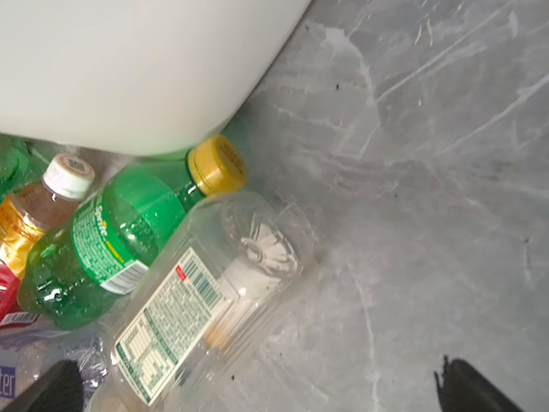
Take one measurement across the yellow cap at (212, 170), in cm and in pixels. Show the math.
Actual size ≈ 2.8 cm
Endpoints: (195, 180), (240, 155)
Size in the image = √((240 − 195)² + (180 − 155)²) = 51 px
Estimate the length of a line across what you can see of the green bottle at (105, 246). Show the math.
Actual size ≈ 15.6 cm
Endpoints: (31, 311), (229, 141)
Size in the image = √((229 − 31)² + (311 − 141)²) = 261 px
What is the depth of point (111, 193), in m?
0.20
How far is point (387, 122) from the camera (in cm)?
18.6
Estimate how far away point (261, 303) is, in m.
0.15
